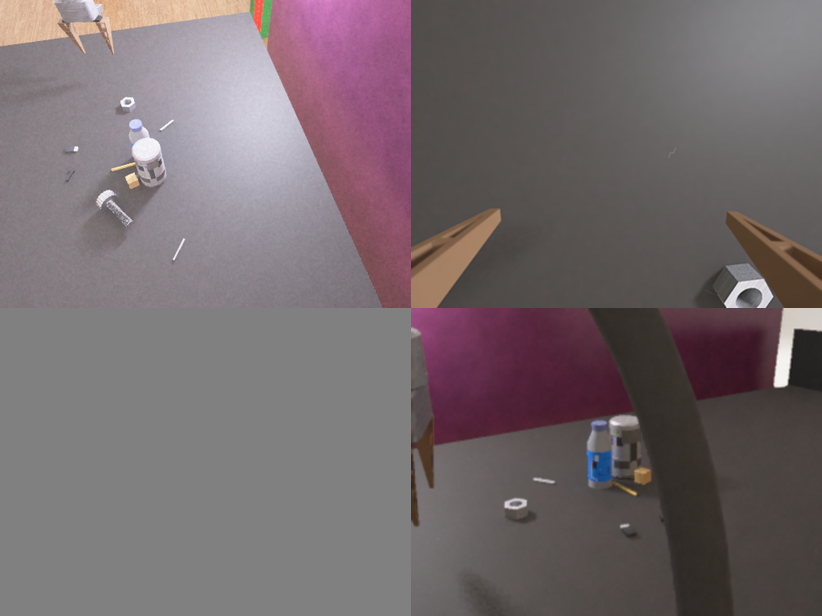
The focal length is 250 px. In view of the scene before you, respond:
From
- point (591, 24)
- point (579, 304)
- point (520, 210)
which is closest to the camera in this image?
point (591, 24)

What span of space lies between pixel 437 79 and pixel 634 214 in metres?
0.17

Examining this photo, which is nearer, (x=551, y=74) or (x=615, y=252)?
(x=551, y=74)

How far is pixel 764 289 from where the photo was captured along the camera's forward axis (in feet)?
0.69

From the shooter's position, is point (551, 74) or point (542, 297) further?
point (542, 297)

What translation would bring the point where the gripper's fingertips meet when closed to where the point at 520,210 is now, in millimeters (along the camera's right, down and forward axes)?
(-71, 17, 84)

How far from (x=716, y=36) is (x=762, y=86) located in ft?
0.17

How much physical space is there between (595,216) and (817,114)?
0.645 feet

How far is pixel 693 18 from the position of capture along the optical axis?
6.86 inches

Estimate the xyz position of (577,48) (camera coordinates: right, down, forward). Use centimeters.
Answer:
(-2.6, -7.1, 16.9)

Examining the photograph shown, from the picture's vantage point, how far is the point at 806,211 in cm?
22.4

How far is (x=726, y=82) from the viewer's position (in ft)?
0.62

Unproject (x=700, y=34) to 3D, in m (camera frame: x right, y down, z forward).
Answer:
(0.059, -0.084, 0.177)

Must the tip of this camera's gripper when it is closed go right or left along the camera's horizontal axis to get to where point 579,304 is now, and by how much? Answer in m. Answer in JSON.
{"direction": "left", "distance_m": 0.030}

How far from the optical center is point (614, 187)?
19.5 cm

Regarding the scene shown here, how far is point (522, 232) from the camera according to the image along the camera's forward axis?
0.19 metres

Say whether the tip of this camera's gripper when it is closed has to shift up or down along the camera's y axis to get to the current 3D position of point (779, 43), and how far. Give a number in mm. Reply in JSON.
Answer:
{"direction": "up", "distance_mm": 107}

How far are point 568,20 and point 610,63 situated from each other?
0.125 ft

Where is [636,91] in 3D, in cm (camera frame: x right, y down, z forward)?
(1.4, -4.5, 18.1)

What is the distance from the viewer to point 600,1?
16.4 centimetres

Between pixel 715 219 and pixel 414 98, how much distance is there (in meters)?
0.24

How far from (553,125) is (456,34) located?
0.266 feet

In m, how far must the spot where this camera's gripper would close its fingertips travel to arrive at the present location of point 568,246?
0.11

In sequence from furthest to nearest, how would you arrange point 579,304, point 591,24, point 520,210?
1. point 579,304
2. point 520,210
3. point 591,24

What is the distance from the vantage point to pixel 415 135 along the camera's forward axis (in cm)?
16.8

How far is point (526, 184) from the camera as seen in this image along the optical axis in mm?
186
